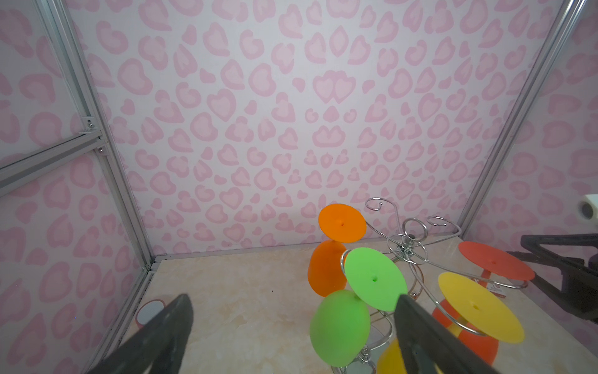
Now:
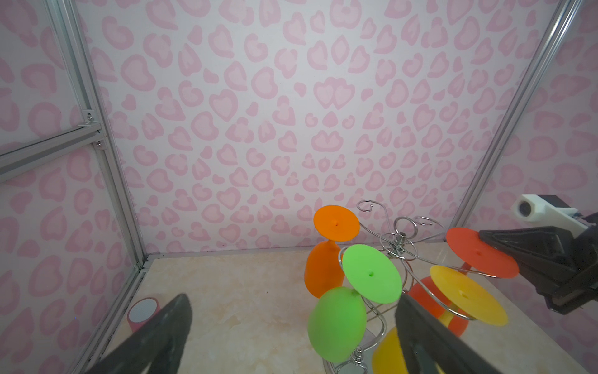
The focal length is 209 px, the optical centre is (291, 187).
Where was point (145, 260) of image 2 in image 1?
[152, 261]
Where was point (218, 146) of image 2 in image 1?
[218, 147]
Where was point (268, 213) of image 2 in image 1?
[271, 212]
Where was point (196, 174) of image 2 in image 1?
[198, 175]
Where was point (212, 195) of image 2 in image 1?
[215, 195]
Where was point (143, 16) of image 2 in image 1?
[136, 19]
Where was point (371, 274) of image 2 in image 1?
[374, 279]
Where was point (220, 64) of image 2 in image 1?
[216, 63]
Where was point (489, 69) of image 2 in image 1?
[499, 52]
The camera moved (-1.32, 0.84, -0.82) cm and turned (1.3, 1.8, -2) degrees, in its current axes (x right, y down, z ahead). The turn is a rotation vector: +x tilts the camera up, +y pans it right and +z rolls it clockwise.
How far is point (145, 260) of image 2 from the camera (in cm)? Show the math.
Match in image 1: (152, 261)
Lens distortion: small
With the camera's turn undone = (152, 261) rotated by (-1.3, -1.8, 2) degrees = (138, 263)
Parallax in x = 138 - 145 = -7 px, too small to triangulate
Estimated depth ≈ 69.8 cm
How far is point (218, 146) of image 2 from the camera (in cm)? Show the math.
Match in image 1: (218, 147)
Lens distortion: small
With the camera's turn undone = (218, 147) rotated by (-1.3, -1.8, 2) degrees = (212, 149)
Parallax in x = 212 - 218 = -6 px, too small to triangulate
Estimated depth ≈ 59.9 cm
